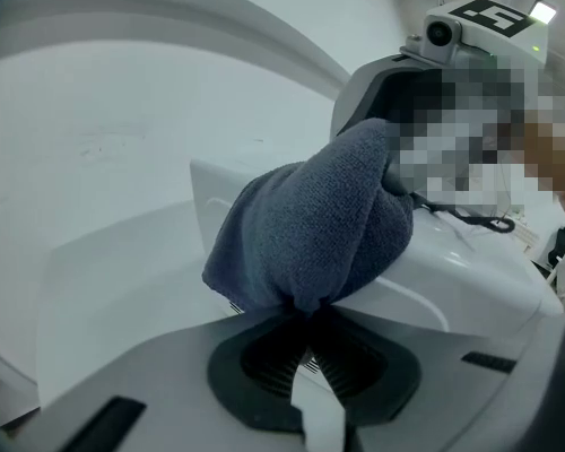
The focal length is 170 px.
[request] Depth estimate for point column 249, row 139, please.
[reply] 75.7 cm
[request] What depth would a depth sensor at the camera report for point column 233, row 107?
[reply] 62.7 cm
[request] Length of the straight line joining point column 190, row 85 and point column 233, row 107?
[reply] 19.8 cm
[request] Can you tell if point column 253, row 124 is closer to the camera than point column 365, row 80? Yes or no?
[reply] No
